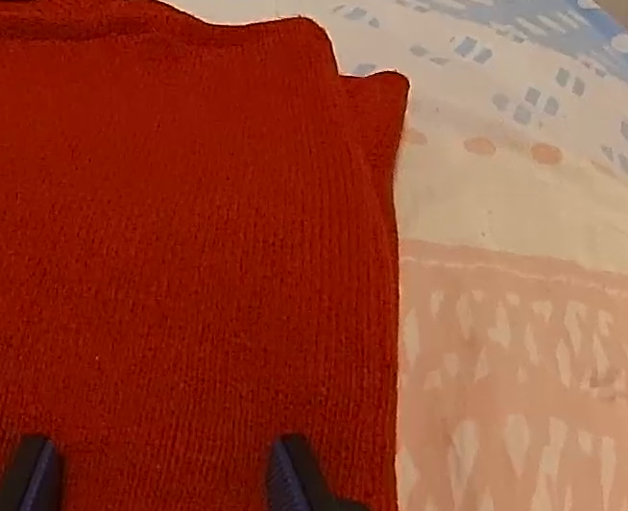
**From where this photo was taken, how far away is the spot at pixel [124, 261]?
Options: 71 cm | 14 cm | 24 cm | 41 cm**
14 cm

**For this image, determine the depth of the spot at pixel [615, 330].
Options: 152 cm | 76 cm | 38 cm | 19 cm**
19 cm

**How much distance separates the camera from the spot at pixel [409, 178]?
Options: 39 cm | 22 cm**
22 cm

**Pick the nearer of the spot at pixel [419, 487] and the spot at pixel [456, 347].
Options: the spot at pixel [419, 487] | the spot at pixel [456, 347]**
the spot at pixel [419, 487]

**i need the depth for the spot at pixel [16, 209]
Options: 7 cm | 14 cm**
14 cm

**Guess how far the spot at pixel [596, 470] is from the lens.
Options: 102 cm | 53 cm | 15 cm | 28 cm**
15 cm

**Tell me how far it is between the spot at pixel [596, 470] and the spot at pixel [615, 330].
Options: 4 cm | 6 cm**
6 cm

